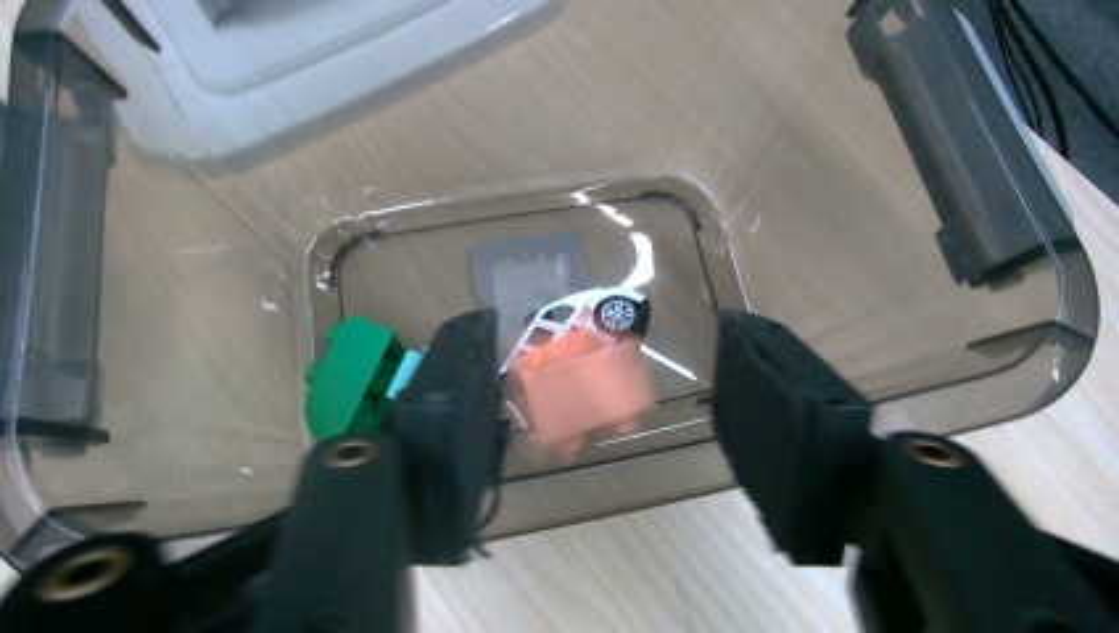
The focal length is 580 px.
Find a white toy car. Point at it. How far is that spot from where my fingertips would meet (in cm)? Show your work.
Where the fingertips would meet: at (604, 349), depth: about 11.2 cm
White toy car: at (608, 309), depth: about 20.8 cm
Forward = object depth - fingertip depth = 20.8 - 11.2 = 9.6 cm
Right of the fingertips: about 0.9 cm
Down from the fingertips: about -0.9 cm
Distance = sqrt(forward^2 + right^2 + down^2) = sqrt(9.6^2 + 0.9^2 + (-0.9)^2) = 9.7 cm
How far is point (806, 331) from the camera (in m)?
0.261
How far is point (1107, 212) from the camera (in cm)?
29.5
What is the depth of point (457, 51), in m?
0.289
